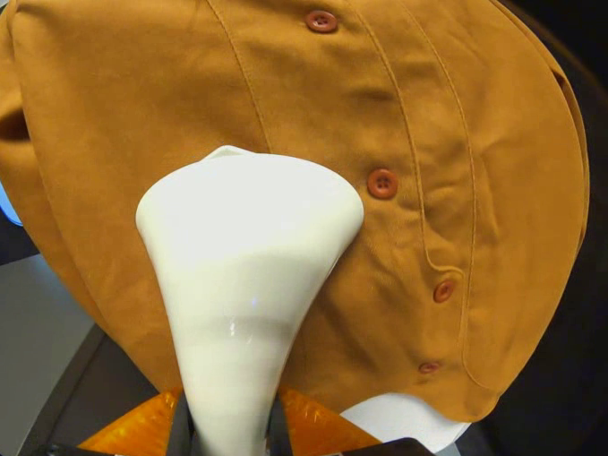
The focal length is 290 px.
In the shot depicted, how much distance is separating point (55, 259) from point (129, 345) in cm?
8.5

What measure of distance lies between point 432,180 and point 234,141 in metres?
0.107

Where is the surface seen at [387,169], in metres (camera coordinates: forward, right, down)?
(0.147, 0.044, -0.035)

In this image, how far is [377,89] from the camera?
13.0 cm

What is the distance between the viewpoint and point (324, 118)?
138mm

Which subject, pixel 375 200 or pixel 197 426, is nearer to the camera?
pixel 197 426

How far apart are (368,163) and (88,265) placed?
0.173 meters

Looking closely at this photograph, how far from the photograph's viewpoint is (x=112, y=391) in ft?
0.432

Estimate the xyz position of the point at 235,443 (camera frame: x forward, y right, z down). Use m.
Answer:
(0.087, -0.022, 0.101)

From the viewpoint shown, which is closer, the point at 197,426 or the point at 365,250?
the point at 197,426

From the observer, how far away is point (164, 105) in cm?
12.7

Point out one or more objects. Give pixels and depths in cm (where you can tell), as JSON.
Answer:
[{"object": "hanging brown suede-like buttoned shirt", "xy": [439, 134], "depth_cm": 14.1}, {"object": "smooth white cone-shaped garment steamer", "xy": [242, 278]}]

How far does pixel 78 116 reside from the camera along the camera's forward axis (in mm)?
119

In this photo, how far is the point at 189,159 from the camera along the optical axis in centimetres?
13.8

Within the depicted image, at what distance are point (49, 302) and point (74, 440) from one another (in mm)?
160

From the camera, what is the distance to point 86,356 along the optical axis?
0.427 ft

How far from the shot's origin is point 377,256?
0.514 ft
